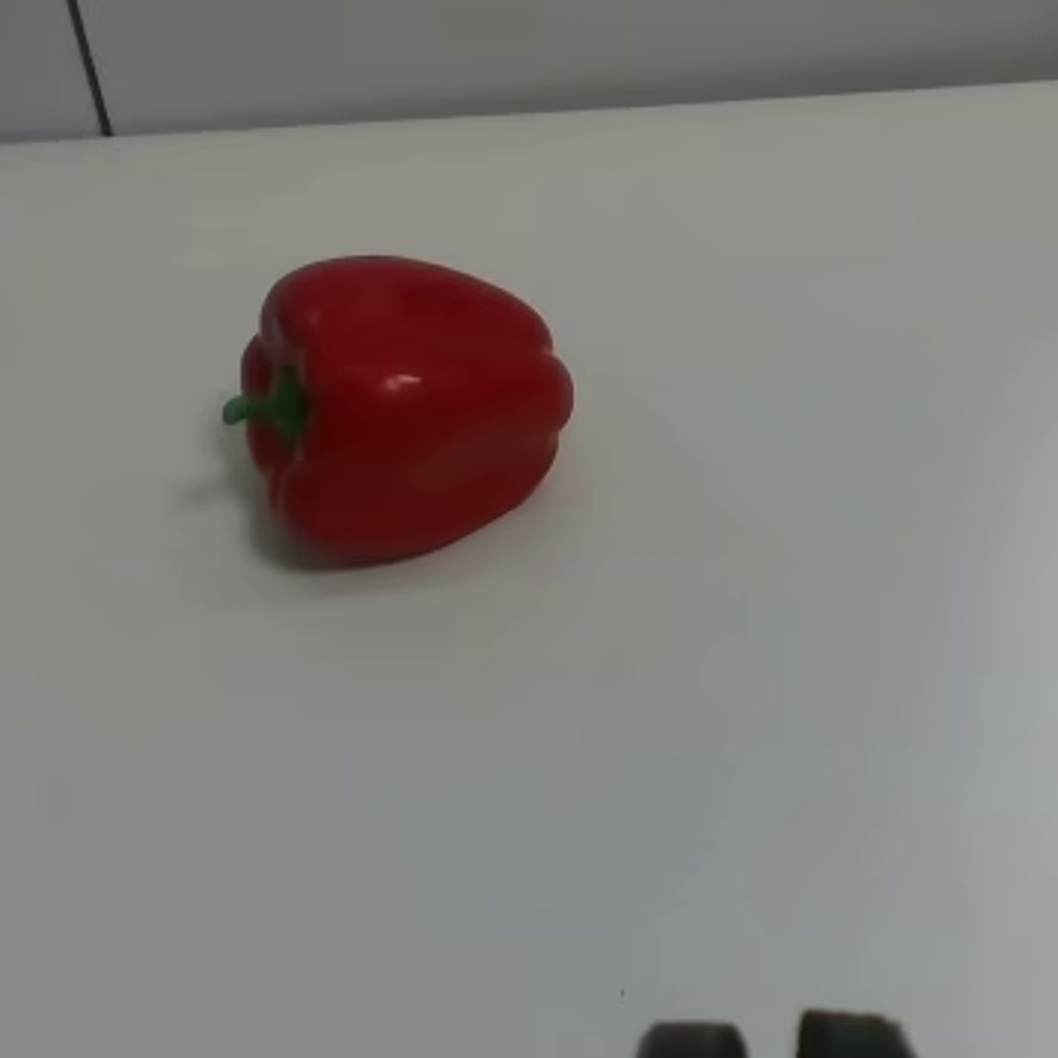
- Is the red bell pepper's width bigger than 200 millimeters?
- no
- Find the distance between the red bell pepper and the camera.
- 483 millimeters
